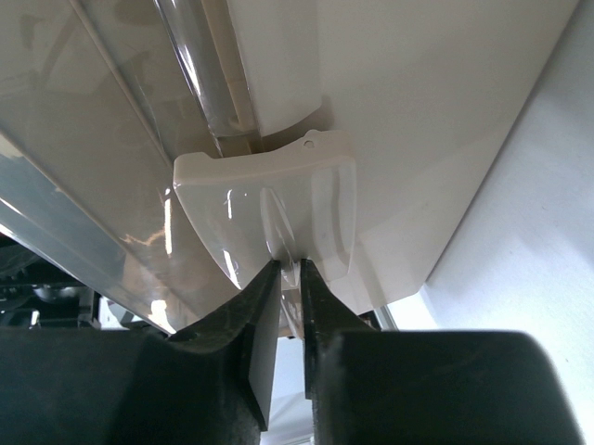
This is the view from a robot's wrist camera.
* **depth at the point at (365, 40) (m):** 0.105
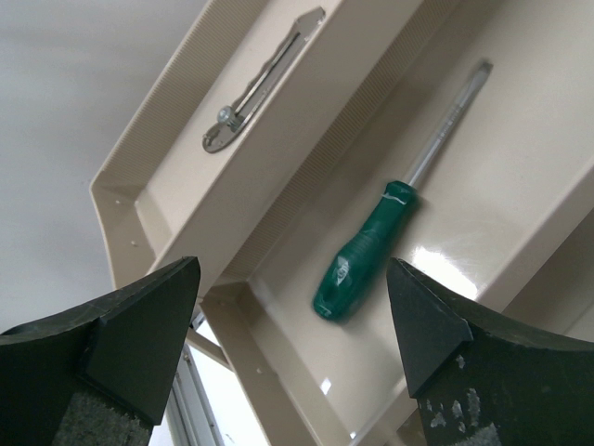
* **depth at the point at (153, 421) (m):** 0.108
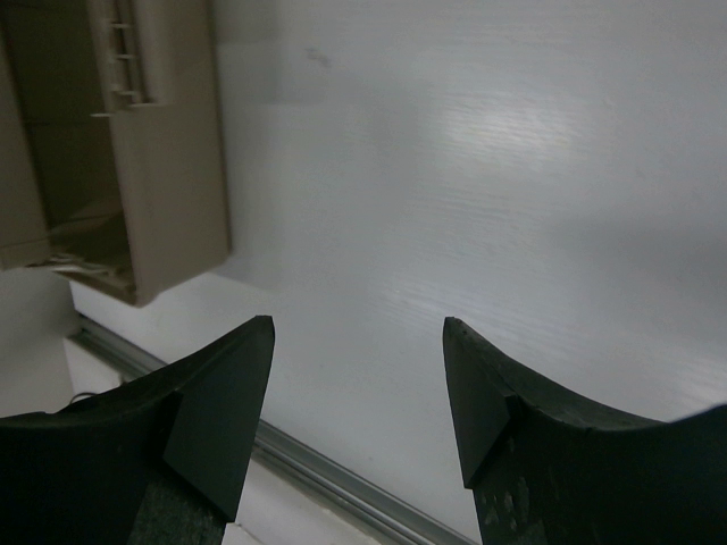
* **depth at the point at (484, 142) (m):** 0.290
